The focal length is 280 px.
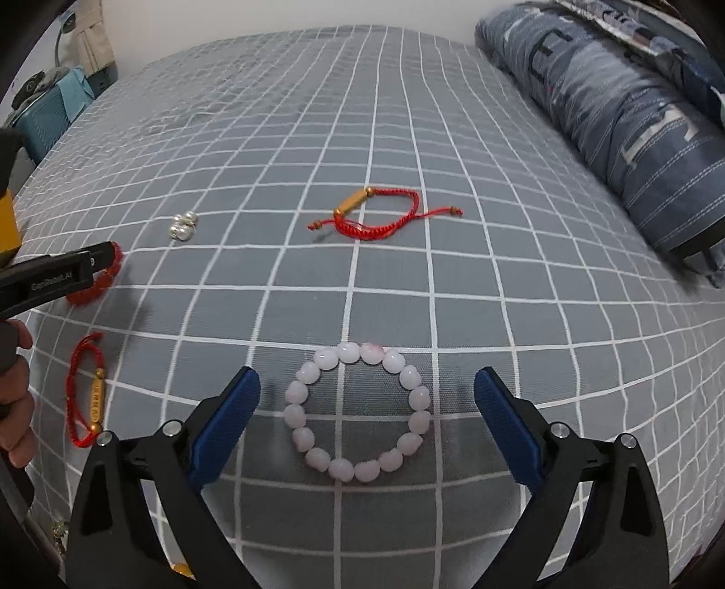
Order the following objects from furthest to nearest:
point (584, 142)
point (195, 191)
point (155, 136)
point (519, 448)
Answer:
point (584, 142), point (155, 136), point (195, 191), point (519, 448)

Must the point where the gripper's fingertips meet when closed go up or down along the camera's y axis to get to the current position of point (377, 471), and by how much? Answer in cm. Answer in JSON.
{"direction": "down", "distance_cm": 4.7}

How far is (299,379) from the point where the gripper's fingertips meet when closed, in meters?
0.038

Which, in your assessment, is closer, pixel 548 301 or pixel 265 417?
pixel 265 417

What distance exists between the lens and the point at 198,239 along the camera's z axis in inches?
7.07

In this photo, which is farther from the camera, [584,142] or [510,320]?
[584,142]

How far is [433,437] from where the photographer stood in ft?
0.404

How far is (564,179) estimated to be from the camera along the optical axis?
291 mm

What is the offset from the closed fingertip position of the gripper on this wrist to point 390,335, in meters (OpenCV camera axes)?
(0.010, -0.015, 0.022)

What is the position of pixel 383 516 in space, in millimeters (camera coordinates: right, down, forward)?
(6, 104, 101)

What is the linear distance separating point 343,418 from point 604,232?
33.1 centimetres

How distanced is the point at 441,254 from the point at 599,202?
30.6 cm

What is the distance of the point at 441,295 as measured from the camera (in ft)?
0.551

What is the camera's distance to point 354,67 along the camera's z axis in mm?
444

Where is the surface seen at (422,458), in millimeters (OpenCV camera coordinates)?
(25, 80, 118)

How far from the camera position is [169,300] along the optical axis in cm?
15.0

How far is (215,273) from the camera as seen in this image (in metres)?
0.164

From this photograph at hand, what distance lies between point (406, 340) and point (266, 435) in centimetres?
8.9

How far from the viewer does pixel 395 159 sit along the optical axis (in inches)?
10.19

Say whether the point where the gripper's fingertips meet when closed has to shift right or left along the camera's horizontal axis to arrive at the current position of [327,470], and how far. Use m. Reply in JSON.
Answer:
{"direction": "left", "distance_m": 0.022}

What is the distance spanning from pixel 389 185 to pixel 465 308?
12.8 centimetres

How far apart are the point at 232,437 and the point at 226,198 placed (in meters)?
0.199

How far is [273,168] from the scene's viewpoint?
0.236 m

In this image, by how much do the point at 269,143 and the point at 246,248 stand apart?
0.544ft

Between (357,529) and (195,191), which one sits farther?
(195,191)

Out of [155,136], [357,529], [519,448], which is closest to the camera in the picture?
[519,448]

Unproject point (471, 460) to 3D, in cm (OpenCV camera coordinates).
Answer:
(5.1, 8.4, 11.7)
